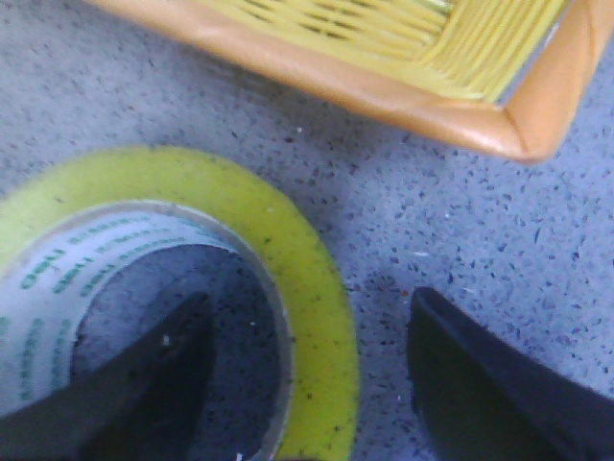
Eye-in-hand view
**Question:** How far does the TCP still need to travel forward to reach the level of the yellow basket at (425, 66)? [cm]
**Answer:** Approx. 6 cm

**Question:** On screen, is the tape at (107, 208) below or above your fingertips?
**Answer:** Above

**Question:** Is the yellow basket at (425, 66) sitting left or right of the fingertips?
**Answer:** Right

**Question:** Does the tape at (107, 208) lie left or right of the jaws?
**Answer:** Left

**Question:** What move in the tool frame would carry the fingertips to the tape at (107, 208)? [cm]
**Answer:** 5 cm left, 3 cm up and 1 cm forward

